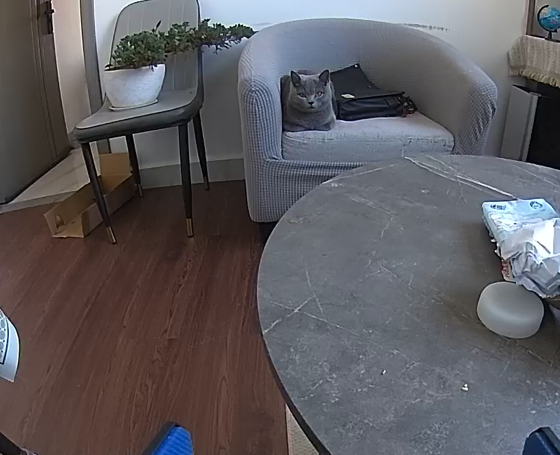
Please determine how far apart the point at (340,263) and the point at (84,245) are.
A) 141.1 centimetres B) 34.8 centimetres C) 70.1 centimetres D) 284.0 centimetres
A
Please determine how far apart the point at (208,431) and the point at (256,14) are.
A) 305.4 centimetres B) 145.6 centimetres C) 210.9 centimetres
B
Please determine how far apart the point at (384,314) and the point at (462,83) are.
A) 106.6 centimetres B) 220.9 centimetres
A
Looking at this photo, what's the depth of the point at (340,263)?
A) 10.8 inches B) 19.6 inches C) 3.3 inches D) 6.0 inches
A
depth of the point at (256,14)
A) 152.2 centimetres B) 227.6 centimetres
A
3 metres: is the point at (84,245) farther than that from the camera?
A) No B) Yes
A
